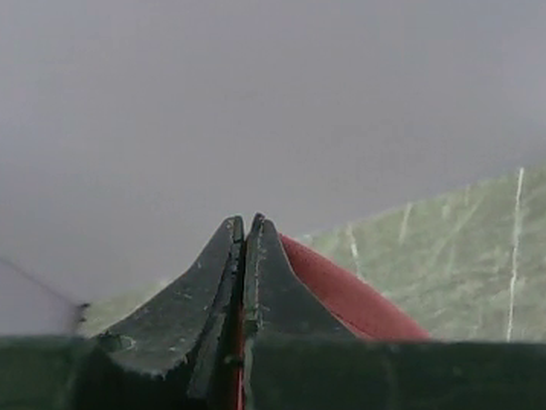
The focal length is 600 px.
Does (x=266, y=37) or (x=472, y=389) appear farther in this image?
(x=266, y=37)

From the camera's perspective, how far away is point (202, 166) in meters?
0.797

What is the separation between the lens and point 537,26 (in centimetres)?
59.1

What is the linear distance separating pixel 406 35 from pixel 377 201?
0.927ft

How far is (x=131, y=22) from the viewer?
2.018 ft

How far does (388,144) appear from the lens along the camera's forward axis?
74.3 centimetres

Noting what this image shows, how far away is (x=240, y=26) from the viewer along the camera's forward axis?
0.612 m

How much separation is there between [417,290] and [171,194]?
357 mm

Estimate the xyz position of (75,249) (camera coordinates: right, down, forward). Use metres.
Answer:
(-0.324, 0.071, 0.989)

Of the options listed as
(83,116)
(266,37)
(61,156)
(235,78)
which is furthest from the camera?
(61,156)

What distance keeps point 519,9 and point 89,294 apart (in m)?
0.865

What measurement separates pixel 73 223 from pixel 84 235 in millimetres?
34

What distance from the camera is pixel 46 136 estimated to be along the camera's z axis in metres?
0.767

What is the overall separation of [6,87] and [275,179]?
1.160 feet

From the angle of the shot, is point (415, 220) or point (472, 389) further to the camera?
point (415, 220)

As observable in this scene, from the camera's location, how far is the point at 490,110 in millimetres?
687

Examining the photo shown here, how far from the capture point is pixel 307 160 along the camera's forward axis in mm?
776

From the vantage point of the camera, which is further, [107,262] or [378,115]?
[107,262]

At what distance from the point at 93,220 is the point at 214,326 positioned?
34.42 inches

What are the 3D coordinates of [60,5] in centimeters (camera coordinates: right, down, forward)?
(-22.0, -20.7, 60.3)

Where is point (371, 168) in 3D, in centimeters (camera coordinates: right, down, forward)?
(12.8, -4.8, 78.0)

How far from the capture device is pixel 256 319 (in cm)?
8.6

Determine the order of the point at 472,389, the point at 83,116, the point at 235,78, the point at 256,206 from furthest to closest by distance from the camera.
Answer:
1. the point at 256,206
2. the point at 83,116
3. the point at 235,78
4. the point at 472,389
